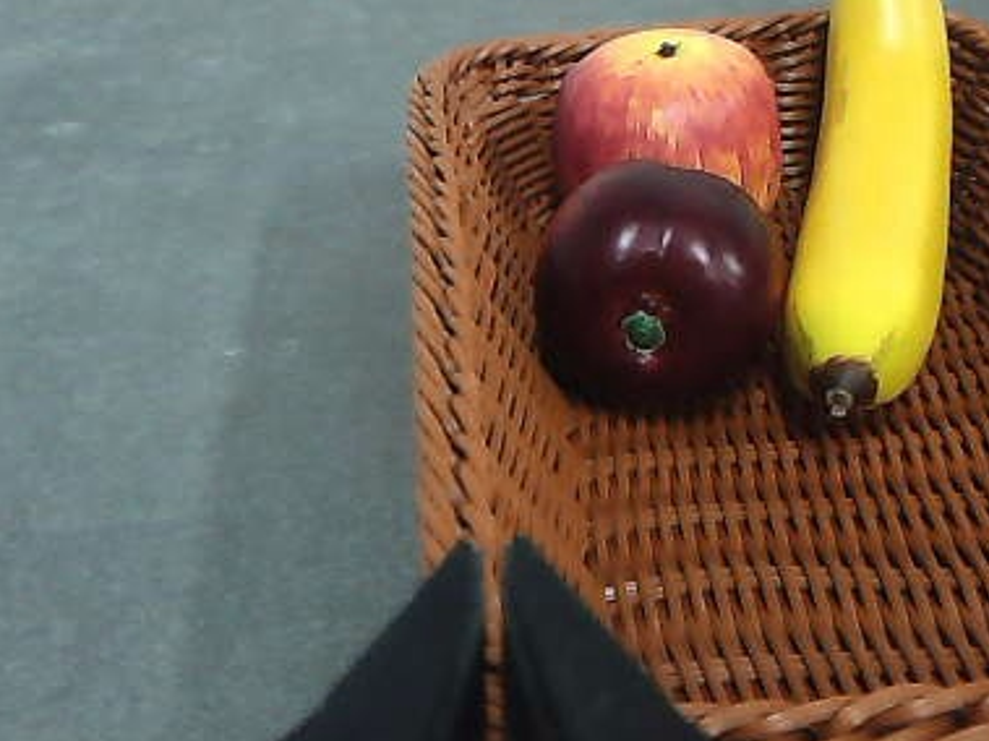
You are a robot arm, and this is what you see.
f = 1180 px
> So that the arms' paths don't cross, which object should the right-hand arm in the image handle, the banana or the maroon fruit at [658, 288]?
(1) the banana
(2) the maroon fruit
1
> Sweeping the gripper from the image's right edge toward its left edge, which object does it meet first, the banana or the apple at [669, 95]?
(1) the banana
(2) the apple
1
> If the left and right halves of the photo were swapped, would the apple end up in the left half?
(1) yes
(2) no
1
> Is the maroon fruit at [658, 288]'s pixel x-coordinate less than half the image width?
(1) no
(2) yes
1
